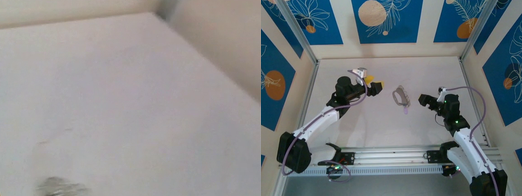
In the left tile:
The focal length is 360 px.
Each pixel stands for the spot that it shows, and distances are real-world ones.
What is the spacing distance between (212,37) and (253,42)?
0.105 m

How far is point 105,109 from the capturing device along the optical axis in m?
0.544

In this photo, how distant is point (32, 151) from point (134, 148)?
13.8 centimetres

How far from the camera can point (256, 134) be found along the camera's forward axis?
2.087 ft

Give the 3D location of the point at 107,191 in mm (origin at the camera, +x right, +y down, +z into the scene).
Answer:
(-26, 111, 439)

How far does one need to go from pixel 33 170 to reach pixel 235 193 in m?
0.281

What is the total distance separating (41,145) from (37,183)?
5.5 cm

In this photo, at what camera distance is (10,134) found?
45.1 cm

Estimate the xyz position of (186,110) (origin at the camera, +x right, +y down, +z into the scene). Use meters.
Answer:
(0.099, 0.021, 0.616)

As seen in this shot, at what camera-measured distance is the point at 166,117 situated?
581 millimetres

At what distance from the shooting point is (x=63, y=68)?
57.9 cm

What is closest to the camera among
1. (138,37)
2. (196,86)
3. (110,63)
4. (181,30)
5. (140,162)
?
(140,162)

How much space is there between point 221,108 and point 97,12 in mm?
327

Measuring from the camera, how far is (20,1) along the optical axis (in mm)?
602

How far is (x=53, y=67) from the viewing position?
0.572 m

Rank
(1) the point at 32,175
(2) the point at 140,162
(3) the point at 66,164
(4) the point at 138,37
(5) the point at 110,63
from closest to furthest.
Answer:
1. (1) the point at 32,175
2. (3) the point at 66,164
3. (2) the point at 140,162
4. (5) the point at 110,63
5. (4) the point at 138,37

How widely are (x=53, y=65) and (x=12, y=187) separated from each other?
0.739 feet

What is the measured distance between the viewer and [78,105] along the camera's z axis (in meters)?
0.528

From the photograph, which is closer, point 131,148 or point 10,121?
point 10,121

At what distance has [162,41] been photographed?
2.516ft

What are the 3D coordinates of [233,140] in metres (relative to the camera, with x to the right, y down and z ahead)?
(0.175, 0.073, 0.596)

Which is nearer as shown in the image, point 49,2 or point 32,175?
point 32,175

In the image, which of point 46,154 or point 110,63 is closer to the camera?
point 46,154
